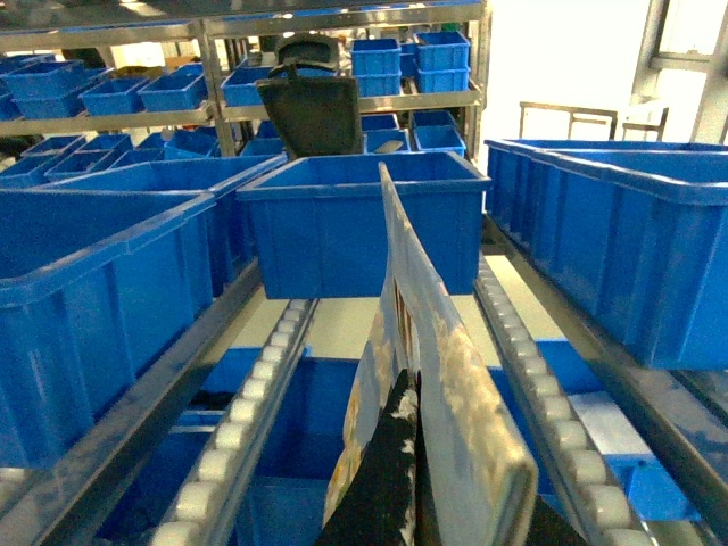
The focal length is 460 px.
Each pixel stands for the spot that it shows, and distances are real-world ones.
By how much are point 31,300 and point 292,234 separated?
366mm

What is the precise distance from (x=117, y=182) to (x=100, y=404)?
2.180ft

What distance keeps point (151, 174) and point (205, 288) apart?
52.4 centimetres

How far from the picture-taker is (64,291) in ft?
1.164

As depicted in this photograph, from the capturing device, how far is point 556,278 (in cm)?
65.1

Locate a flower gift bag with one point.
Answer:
(438,377)

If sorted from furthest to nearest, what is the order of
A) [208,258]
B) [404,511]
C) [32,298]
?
[208,258] → [32,298] → [404,511]

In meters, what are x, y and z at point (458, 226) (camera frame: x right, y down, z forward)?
(0.118, -0.081, 0.662)

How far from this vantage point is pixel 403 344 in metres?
0.116

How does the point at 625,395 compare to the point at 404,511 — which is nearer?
the point at 404,511

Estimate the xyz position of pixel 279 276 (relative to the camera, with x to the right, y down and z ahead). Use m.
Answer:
(-0.145, -0.010, 0.685)

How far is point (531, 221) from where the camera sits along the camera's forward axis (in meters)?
0.756

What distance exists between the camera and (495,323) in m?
0.638

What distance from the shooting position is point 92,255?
0.374 meters

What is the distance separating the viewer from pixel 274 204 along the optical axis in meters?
0.635

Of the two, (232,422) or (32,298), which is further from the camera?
(232,422)

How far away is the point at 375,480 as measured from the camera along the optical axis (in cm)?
6.7
